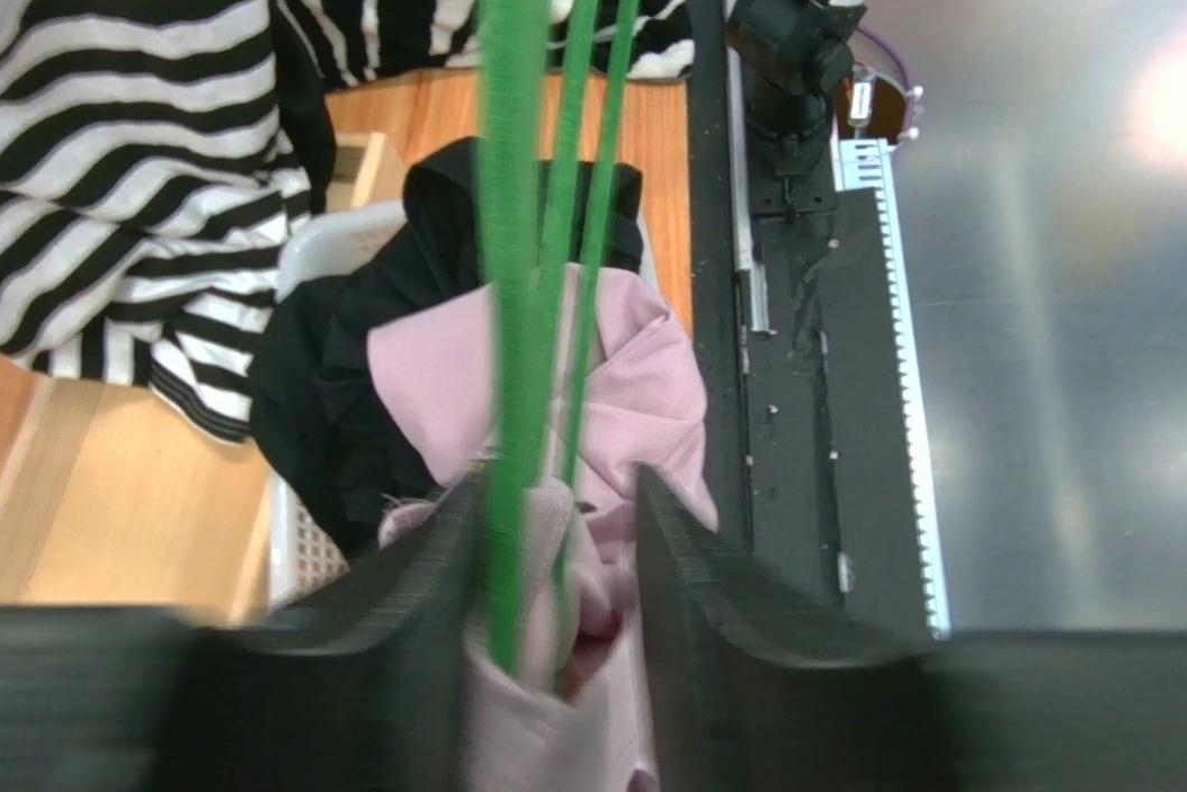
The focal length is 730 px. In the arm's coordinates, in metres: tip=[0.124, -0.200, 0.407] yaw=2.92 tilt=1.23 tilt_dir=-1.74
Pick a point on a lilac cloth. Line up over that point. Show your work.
Lilac cloth: pixel (654, 416)
Spot straight below the gripper: (653, 613)
Gap right in the image ≈ 0.010 m
Gap up in the image ≈ 0.095 m
Image right, in the arm's axes = (cos(yaw), sin(yaw)) = (cos(2.92), sin(2.92)) = (-0.976, 0.220)
Image up, in the arm's axes = (-sin(yaw), cos(yaw)) = (-0.220, -0.976)
Move = gap right × image right + gap up × image up = 0.010 × (-0.976, 0.220) + 0.095 × (-0.220, -0.976) = (-0.031, -0.091) m
Goal = tip + move = (0.124, -0.200) + (-0.031, -0.091) = (0.093, -0.291) m
Distance to move = √((-0.031)² + (-0.091)²) = 0.096 m
Lined up before moving (within 0.02 m)? 0.096 ≥ 0.02, so no
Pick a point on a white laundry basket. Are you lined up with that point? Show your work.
White laundry basket: pixel (335, 243)
Spot straight below the gripper: (653, 613)
Gap right in the image ≈ -0.219 m
Gap up in the image ≈ 0.255 m
Image right, in the arm's axes = (cos(yaw), sin(yaw)) = (cos(2.92), sin(2.92)) = (-0.976, 0.220)
Image up, in the arm's axes = (-sin(yaw), cos(yaw)) = (-0.220, -0.976)
Move = gap right × image right + gap up × image up = -0.219 × (-0.976, 0.220) + 0.255 × (-0.220, -0.976) = (0.158, -0.297) m
Goal = tip + move = (0.124, -0.200) + (0.158, -0.297) = (0.282, -0.497) m
Distance to move = √(0.158² + (-0.297)²) = 0.336 m
Lined up (within 0.02 m)? 0.336 ≥ 0.02, so no
